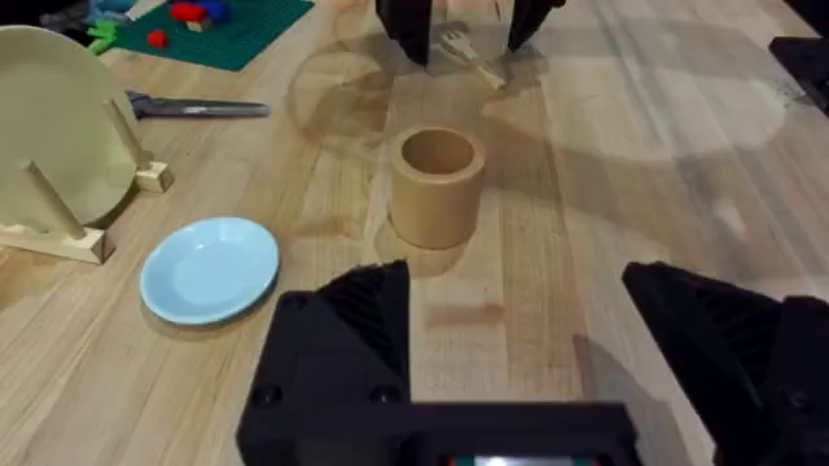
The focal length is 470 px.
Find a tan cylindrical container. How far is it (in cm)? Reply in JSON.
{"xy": [438, 157], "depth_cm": 30.6}
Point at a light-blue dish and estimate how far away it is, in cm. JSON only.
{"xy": [209, 272], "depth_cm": 28.4}
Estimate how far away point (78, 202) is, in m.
0.291
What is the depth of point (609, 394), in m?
0.240
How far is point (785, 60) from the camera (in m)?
0.462
